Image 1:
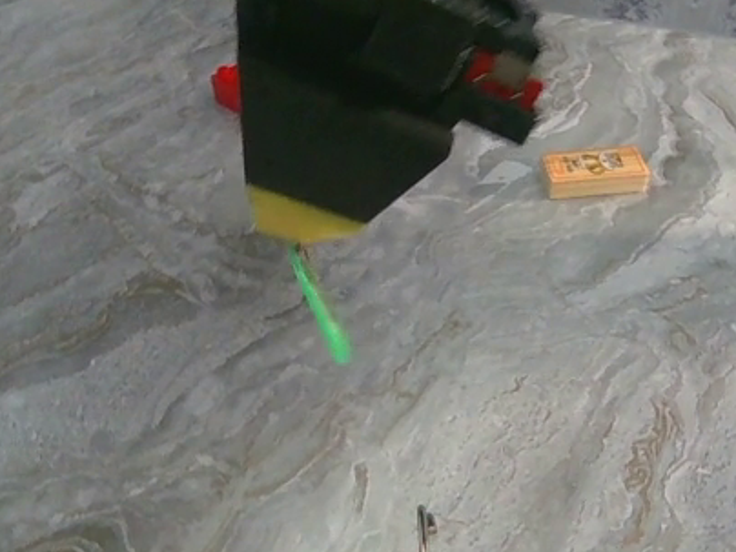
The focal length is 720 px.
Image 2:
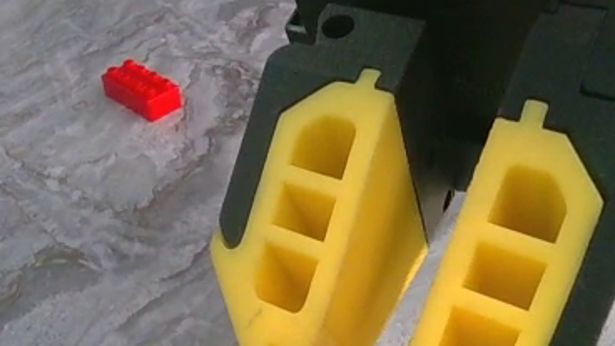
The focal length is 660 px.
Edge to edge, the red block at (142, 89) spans four centimetres.
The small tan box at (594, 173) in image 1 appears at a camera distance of forty-two centimetres.
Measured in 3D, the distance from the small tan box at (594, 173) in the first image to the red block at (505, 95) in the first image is twenty-eight centimetres.
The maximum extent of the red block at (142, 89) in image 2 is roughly seven centimetres.
